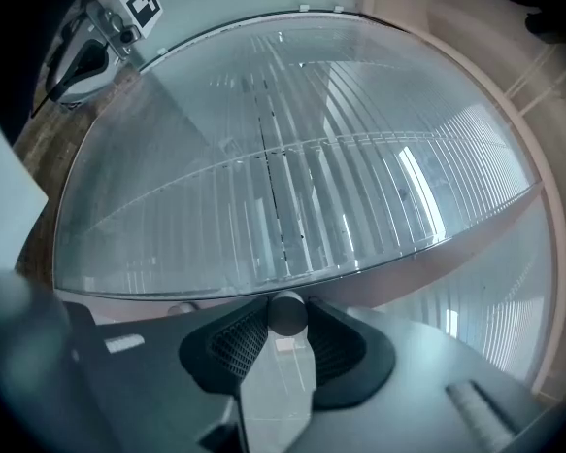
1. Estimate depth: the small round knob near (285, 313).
~0.099 m
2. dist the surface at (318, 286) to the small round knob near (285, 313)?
~0.033 m
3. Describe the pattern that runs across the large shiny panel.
Pale parallel stripes
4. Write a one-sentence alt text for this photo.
A wide-angle view over black gripper fingers toward a large, shiny, see-through panel.
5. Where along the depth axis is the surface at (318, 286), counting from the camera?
~0.108 m
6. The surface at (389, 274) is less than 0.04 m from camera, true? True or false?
false
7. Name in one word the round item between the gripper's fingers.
Knob
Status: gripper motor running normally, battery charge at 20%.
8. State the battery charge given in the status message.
20%
